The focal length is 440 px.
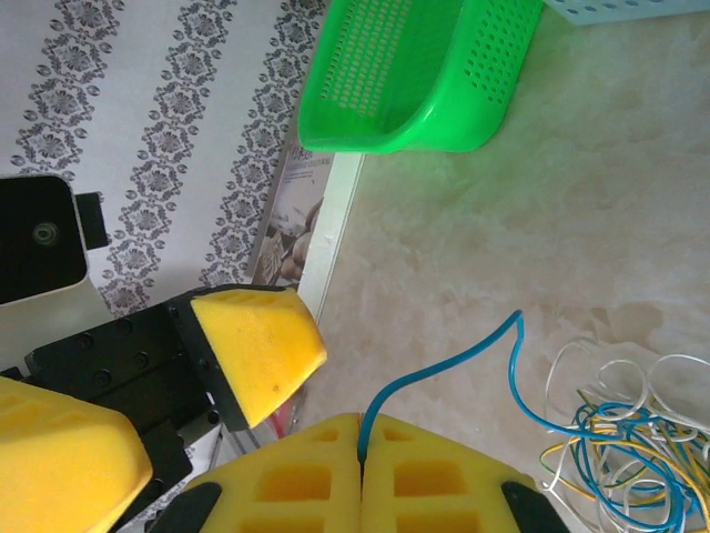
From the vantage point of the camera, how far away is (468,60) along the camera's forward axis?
315mm

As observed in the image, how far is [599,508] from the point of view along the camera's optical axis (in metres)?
0.239

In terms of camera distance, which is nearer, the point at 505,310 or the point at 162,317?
the point at 162,317

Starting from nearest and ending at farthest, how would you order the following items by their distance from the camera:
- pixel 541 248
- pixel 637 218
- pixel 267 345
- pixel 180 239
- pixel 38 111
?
1. pixel 267 345
2. pixel 637 218
3. pixel 541 248
4. pixel 38 111
5. pixel 180 239

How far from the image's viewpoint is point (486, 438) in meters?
0.311

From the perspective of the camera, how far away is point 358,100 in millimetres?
517

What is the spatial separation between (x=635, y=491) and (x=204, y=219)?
62.7cm

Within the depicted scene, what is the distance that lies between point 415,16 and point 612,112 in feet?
1.019

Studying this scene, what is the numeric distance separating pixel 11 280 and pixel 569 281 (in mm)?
294

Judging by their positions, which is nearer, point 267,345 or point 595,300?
point 267,345

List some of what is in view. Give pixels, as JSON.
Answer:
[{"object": "blue cable", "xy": [440, 366]}]

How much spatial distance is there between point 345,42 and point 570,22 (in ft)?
0.826

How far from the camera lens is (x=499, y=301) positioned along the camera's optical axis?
13.01 inches

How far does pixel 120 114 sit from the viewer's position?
601mm

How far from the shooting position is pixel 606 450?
0.243m

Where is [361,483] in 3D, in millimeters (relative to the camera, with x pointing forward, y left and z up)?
(64, -1, -31)

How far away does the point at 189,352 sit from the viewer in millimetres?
187

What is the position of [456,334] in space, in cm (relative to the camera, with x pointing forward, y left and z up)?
(35.8, -8.3, -5.2)
